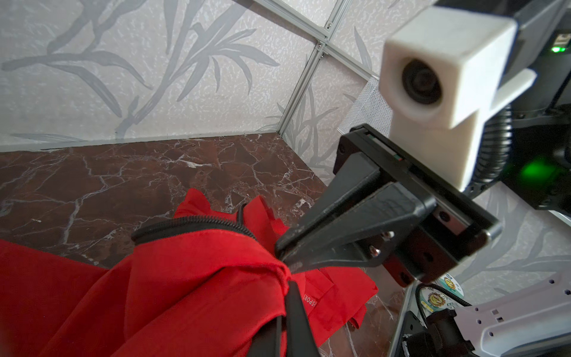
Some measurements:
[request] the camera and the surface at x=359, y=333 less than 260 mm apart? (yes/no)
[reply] No
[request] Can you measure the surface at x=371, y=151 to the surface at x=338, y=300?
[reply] Best guess: 398 mm.
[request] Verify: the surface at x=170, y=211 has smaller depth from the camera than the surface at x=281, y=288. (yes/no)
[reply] No
